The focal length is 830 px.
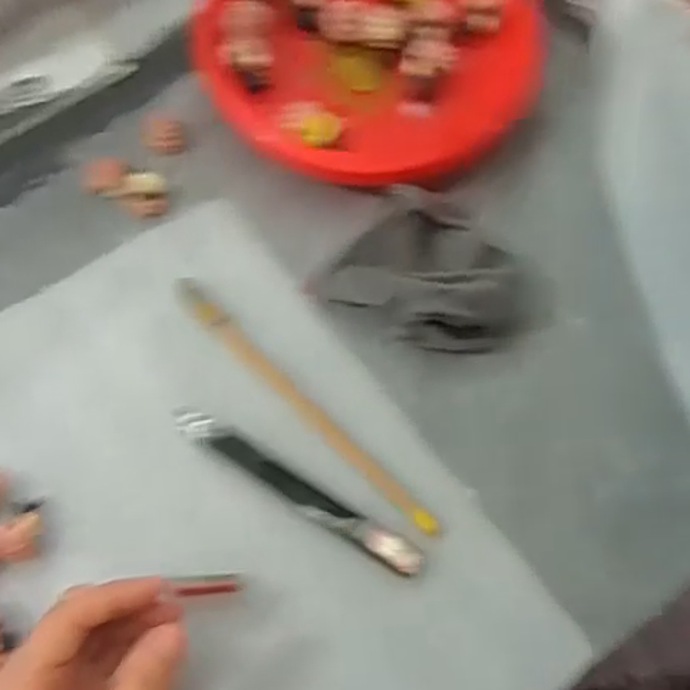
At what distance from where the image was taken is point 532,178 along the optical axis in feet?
1.561

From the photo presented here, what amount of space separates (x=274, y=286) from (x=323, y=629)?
178 millimetres

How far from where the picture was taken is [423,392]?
1.423ft

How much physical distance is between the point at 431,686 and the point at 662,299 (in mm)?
246

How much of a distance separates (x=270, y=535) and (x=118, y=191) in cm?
20.8

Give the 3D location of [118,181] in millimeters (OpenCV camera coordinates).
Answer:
(-124, -85, 463)

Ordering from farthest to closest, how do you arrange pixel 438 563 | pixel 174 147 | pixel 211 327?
pixel 174 147, pixel 211 327, pixel 438 563

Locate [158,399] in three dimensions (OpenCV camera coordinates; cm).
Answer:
(-9.5, 3.0, 41.3)

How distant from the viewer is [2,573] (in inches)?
14.63

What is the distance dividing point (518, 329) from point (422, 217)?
7.7cm

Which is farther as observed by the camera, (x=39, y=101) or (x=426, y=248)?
(x=39, y=101)

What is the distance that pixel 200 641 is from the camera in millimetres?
362

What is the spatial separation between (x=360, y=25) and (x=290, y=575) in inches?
12.17

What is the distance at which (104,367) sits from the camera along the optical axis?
0.415 m

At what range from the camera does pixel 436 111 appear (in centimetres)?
49.4

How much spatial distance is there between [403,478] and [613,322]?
0.455 feet

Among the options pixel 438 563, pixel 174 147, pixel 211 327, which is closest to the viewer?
pixel 438 563

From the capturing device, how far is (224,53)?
484mm

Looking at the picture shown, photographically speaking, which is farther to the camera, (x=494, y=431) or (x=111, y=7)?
(x=111, y=7)

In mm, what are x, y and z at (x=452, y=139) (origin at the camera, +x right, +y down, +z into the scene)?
(57, -107, 485)

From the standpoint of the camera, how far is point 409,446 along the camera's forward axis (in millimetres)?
416

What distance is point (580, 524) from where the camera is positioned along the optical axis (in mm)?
426

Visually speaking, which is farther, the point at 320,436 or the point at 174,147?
the point at 174,147
